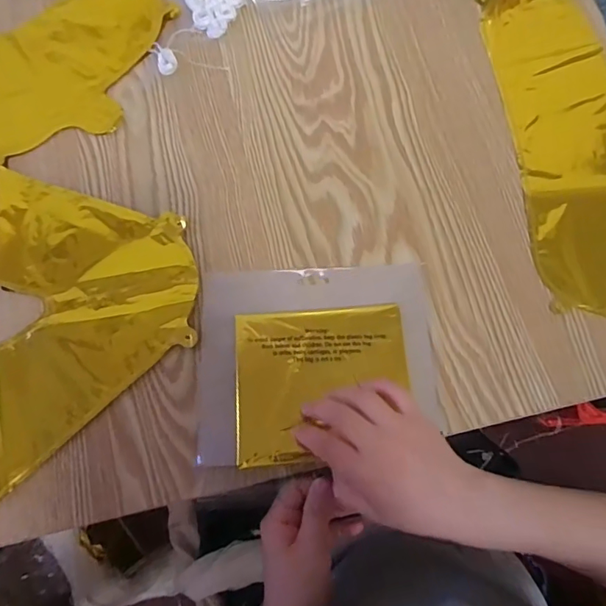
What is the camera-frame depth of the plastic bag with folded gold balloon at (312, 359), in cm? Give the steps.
Edges: (198, 367), (436, 369)
Physical size across the line of sight ≈ 19.8 cm
Size in the image = √((436 − 198)² + (369 − 367)²) = 238 px
Focal length ≈ 500 px
Depth = focal length × physical size / size in the image = 500 × 19.8 / 238 = 41.6 cm
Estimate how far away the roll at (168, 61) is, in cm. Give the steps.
Edges: (166, 47), (166, 76)
Physical size across the line of sight ≈ 2.8 cm
Size in the image = 76 − 47 = 29 px
Depth = focal length × physical size / size in the image = 500 × 2.8 / 29 = 48.3 cm
